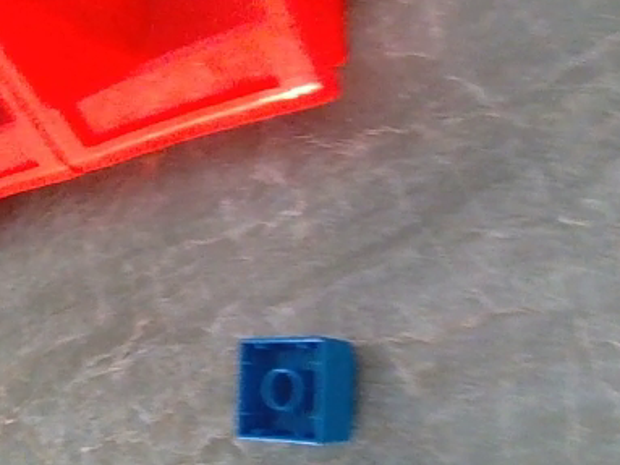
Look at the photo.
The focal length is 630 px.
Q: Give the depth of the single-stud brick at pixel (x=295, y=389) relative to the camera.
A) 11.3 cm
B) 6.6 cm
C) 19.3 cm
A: C
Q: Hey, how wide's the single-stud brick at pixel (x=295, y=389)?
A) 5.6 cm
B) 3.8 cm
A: B
